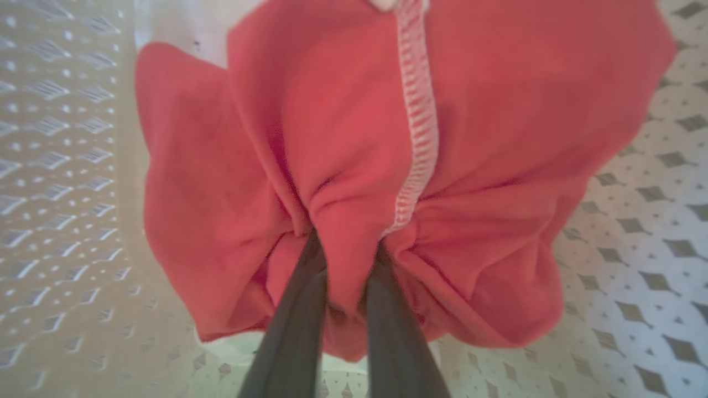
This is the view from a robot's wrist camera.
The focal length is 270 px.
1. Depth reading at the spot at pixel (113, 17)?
8.8 centimetres.
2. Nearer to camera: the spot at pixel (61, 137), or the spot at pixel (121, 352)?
The spot at pixel (61, 137).
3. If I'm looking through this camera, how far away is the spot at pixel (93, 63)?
8.8 centimetres.
